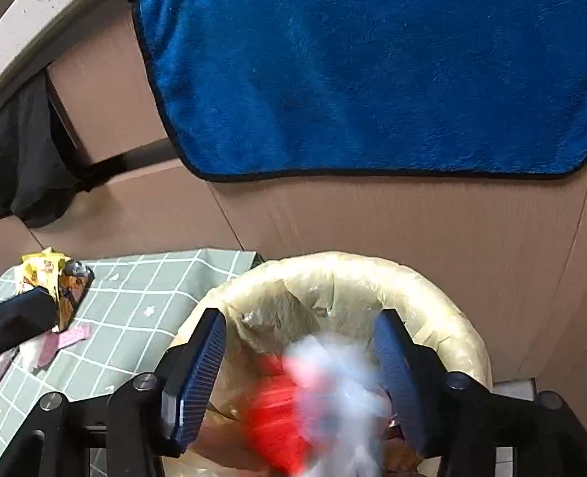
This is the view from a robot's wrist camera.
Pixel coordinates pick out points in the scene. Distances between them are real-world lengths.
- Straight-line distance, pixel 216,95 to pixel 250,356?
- 0.215 meters or so.
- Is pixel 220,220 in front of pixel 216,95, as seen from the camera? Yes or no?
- No
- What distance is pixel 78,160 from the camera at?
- Pixel 78,160 sits about 0.322 meters away.
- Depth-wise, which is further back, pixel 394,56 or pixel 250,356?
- Pixel 250,356.
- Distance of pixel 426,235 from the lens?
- 0.300 meters.
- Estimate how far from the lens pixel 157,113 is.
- Estimated at 0.272 meters.
